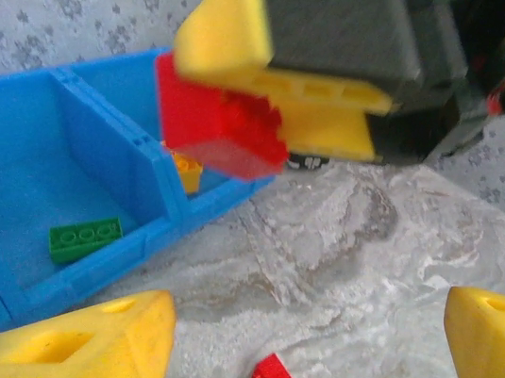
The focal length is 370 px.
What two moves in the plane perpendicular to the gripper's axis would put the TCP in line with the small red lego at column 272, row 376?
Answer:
Left: 2.8 centimeters / down: 21.3 centimeters.
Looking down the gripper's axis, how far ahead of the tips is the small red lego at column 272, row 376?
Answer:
13.1 centimeters.
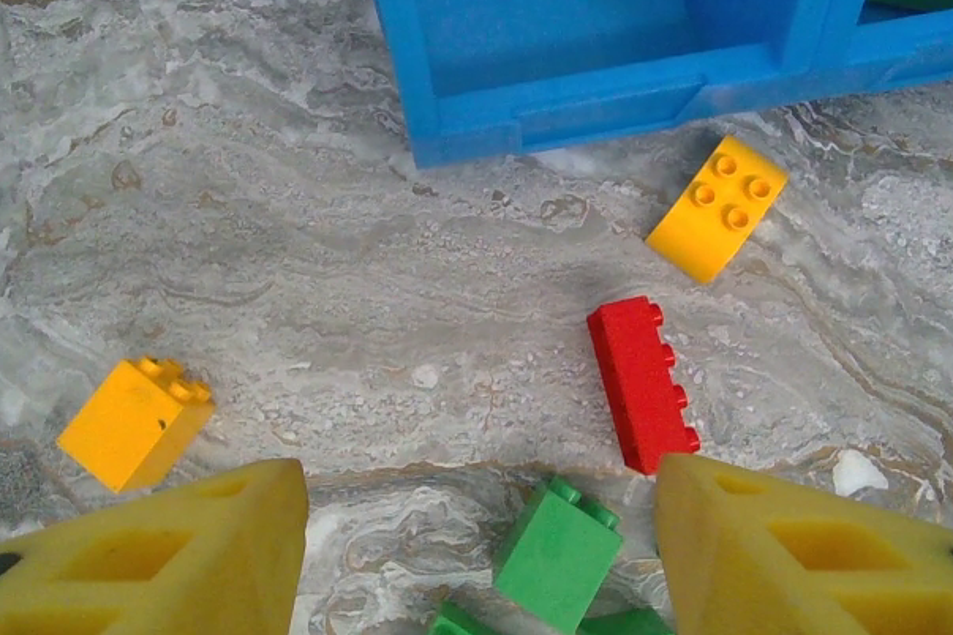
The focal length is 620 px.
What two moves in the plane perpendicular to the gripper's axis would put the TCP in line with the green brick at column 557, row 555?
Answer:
Right: 2.8 centimeters / down: 11.5 centimeters.
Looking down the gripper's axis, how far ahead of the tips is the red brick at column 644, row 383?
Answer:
11.9 centimeters.
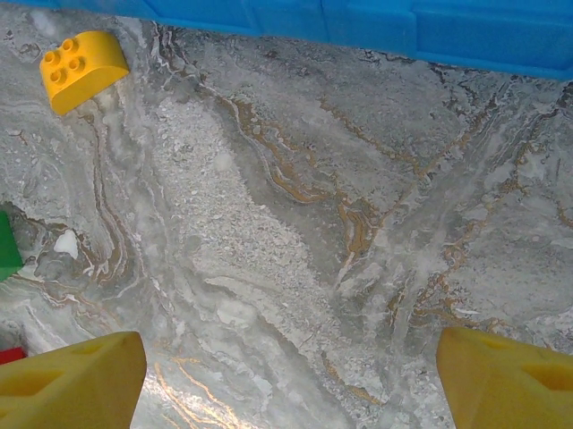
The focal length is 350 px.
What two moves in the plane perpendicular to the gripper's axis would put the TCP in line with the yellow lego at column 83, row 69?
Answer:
Left: 13.7 centimeters / up: 6.1 centimeters.
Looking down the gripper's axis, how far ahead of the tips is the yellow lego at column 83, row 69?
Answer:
18.3 centimeters.
